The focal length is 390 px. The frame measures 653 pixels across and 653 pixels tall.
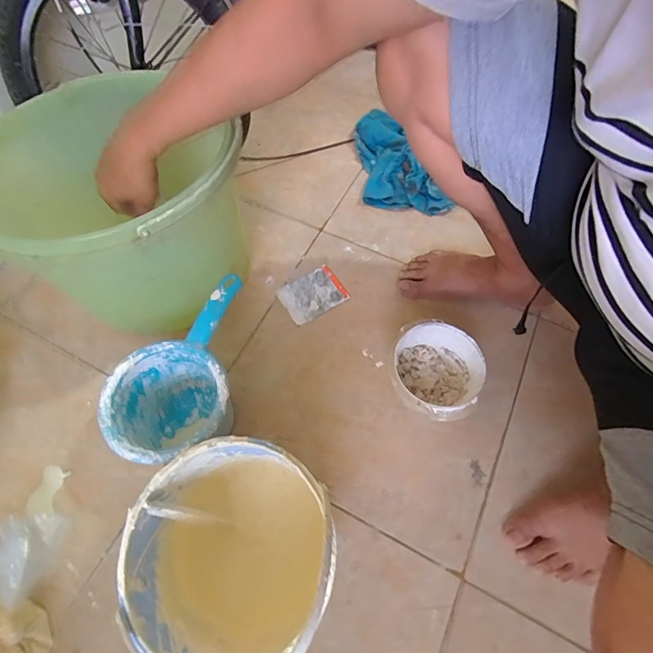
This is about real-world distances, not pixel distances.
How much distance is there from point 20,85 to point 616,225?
0.805m

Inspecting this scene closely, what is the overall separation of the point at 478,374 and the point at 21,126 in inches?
25.36

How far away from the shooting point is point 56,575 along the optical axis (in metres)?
0.475

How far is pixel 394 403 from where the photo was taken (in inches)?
22.39

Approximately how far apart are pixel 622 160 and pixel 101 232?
0.437 meters

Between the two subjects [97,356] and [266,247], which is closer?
[97,356]

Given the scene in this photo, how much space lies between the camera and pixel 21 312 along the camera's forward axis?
66.8 centimetres

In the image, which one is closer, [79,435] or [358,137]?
[79,435]

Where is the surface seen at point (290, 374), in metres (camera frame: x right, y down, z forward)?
(-0.056, 0.072, 0.590)

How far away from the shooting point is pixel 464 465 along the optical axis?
1.771 ft

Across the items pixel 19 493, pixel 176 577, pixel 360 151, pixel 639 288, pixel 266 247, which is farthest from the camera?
pixel 360 151

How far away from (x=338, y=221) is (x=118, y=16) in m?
0.448

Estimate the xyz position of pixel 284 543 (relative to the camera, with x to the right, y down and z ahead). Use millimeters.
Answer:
(-52, 267, 483)

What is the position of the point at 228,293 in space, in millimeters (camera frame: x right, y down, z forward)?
(-132, -45, 514)

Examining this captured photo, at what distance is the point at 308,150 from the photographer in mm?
805

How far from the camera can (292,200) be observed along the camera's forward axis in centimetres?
75.2

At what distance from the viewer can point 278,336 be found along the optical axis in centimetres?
62.1

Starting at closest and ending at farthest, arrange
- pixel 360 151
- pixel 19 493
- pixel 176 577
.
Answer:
pixel 176 577 < pixel 19 493 < pixel 360 151

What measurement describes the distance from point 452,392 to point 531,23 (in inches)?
16.45

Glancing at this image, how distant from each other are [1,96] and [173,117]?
407 mm

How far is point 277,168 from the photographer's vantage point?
78.4 centimetres

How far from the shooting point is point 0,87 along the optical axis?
1.859 feet

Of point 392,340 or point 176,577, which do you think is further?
point 392,340
